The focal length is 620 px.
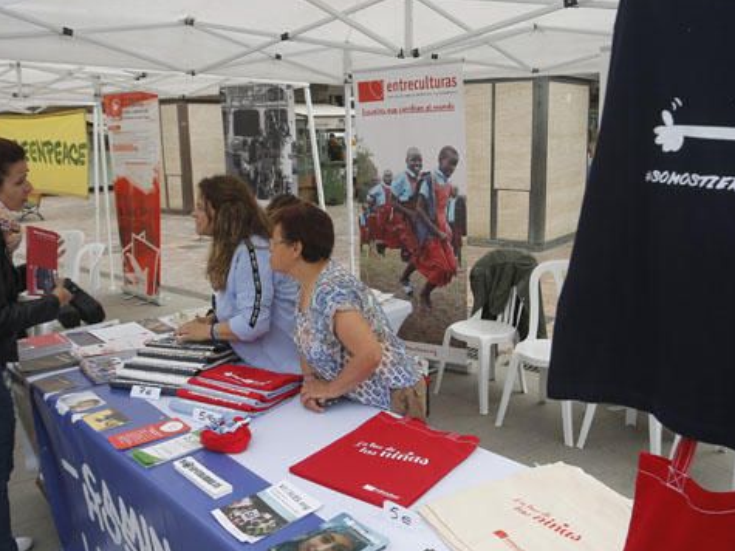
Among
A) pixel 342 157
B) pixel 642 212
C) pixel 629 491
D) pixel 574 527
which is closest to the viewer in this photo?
pixel 642 212

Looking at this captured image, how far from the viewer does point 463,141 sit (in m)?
4.23

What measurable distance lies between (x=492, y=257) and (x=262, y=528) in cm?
339

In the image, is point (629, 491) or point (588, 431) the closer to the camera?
point (629, 491)

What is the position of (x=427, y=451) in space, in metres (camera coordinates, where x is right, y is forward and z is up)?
(0.17, 1.74, -0.49)

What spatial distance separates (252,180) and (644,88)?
5.59 meters

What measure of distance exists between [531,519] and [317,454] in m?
0.63

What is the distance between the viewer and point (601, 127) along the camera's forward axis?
3.28 feet

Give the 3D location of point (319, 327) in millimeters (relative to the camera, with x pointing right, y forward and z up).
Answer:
(-166, 2175, -181)

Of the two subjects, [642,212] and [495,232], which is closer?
[642,212]

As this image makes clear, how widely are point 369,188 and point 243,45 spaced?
53.9 inches

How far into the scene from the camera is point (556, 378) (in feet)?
3.36

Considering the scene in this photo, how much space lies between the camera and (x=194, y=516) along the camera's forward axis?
4.92 feet

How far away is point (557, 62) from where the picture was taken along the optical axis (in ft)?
16.0

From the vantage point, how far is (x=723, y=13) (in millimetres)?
856

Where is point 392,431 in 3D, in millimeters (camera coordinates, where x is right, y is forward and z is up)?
(77, 1898, -476)

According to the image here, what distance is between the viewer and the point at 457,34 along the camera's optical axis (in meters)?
4.25

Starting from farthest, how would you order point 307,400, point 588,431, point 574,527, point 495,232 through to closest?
point 495,232 → point 588,431 → point 307,400 → point 574,527

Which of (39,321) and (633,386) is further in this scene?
(39,321)

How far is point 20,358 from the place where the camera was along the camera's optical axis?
109 inches

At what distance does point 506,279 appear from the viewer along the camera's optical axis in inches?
173

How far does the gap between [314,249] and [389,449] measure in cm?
77

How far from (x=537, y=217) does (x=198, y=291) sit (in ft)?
17.3
